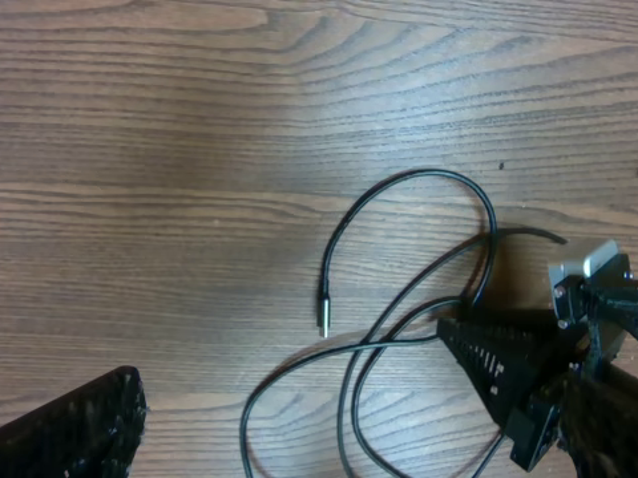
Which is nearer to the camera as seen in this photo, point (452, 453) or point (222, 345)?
point (222, 345)

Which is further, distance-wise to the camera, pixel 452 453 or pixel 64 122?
pixel 452 453

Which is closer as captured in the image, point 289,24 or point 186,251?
point 289,24

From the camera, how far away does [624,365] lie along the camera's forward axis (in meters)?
0.354

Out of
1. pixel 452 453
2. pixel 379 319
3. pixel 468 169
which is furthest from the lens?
pixel 452 453

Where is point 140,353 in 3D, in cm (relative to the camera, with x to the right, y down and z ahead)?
(-13.6, 8.8, 34.4)

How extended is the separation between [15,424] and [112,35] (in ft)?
0.954

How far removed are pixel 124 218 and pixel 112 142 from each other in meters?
0.053

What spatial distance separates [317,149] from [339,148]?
0.053 feet

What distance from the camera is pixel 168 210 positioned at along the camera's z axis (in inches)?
12.62

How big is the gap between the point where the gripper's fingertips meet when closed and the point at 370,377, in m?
0.271

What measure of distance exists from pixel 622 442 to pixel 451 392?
30.7 cm

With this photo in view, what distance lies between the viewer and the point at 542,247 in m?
0.330

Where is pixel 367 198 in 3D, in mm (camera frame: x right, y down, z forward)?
(36, -30, 319)

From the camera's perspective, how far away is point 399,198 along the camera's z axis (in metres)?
0.320

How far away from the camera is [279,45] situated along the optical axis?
298mm

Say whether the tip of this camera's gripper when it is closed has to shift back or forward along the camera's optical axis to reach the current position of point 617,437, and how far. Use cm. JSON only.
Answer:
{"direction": "back", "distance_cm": 2.4}

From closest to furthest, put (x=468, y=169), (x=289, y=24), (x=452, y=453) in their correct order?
1. (x=289, y=24)
2. (x=468, y=169)
3. (x=452, y=453)

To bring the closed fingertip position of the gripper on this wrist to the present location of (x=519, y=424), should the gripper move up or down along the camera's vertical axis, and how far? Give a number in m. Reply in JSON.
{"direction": "down", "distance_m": 0.077}

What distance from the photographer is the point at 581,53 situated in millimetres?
299

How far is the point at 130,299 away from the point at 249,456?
162 mm

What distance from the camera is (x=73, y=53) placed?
0.980 ft

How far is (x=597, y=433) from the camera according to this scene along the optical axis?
0.253ft

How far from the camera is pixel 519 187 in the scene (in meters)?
0.320

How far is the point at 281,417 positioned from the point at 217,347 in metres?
0.080

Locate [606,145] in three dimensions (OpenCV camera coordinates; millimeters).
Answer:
(222, -73, 313)

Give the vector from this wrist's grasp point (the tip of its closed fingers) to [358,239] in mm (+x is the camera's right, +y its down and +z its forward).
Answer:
(22, -33, 232)
